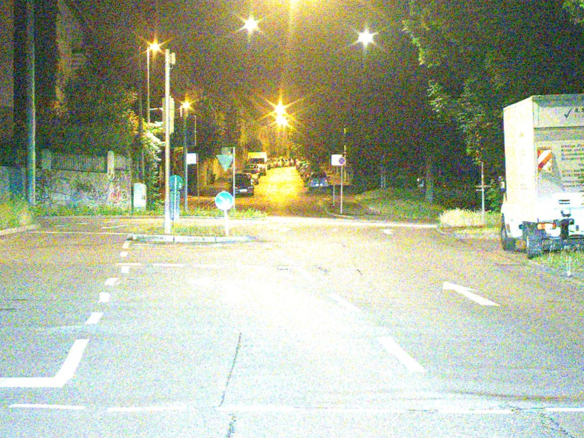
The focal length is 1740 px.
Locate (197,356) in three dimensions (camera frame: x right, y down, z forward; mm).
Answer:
(-804, 1169, 14914)

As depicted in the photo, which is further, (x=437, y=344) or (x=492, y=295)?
(x=492, y=295)

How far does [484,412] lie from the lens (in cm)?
1157

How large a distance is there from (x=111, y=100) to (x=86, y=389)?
64.1m

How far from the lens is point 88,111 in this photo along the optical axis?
76.7 metres

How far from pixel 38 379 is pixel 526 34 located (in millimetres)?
30749

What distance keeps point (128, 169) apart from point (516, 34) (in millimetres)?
33657

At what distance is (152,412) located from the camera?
37.6 feet

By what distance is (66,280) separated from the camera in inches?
973

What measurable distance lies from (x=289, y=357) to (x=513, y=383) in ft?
7.89

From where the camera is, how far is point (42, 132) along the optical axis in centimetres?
6863

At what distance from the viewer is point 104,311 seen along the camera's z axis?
1915 centimetres

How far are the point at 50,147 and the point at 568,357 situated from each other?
180 ft

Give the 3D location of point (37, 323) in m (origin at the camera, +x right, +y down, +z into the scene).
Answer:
(-2.62, 1.07, 18.00)

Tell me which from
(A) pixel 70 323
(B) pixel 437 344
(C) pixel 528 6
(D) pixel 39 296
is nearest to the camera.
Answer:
(B) pixel 437 344

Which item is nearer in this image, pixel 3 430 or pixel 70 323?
pixel 3 430

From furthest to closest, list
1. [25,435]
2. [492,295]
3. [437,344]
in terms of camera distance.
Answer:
1. [492,295]
2. [437,344]
3. [25,435]

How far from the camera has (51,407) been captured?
1155cm

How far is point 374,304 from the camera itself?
2129cm

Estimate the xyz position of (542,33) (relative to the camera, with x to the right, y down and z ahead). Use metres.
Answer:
(6.41, -4.71, 44.52)

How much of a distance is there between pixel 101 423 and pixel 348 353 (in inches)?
196

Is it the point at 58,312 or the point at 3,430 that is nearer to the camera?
the point at 3,430

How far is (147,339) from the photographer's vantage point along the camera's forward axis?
641 inches
